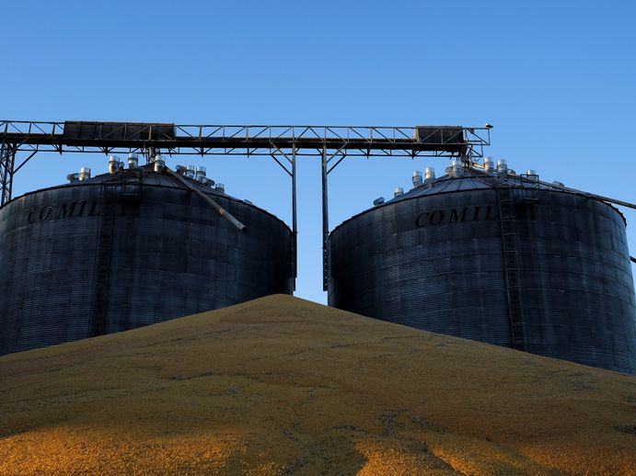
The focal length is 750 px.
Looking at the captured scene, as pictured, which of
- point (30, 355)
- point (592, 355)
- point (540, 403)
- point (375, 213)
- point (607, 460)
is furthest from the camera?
point (375, 213)

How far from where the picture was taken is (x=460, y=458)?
520 inches

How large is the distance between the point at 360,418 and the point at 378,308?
77.5 feet

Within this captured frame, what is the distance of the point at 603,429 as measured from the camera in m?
15.4

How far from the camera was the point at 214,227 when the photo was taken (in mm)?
39033

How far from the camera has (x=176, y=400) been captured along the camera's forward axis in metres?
15.4

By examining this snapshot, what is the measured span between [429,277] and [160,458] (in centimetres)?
2627

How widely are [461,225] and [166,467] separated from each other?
91.6 feet

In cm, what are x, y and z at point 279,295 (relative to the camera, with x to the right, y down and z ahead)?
(-154, 229, 2978)

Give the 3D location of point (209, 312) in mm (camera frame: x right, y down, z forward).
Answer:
(-4061, 2804, 27923)

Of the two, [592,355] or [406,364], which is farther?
[592,355]

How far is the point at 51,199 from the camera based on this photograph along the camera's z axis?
39120 mm

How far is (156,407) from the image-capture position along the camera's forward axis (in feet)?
48.6

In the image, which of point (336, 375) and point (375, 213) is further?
point (375, 213)

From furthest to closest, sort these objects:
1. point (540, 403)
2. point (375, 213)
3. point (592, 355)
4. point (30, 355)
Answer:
point (375, 213), point (592, 355), point (30, 355), point (540, 403)

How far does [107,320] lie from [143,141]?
1606cm

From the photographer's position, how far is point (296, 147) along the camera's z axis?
1946 inches

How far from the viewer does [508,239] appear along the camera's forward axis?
36799mm

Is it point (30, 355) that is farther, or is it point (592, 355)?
point (592, 355)

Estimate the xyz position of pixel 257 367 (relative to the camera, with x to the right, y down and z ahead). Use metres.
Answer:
(-1.49, 3.17, 18.31)

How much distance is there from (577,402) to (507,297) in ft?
61.4

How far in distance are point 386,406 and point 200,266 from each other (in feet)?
75.8

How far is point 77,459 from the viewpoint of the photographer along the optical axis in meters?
12.0
